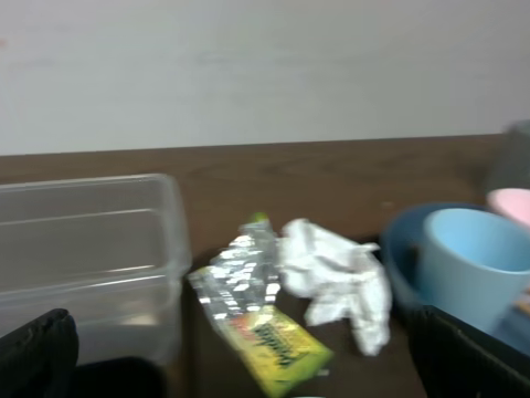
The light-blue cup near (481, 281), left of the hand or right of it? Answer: right
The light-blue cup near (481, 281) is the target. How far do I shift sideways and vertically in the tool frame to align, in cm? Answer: 16.2 to the right, 8.1 down
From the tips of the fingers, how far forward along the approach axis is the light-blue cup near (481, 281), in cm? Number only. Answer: 11.9
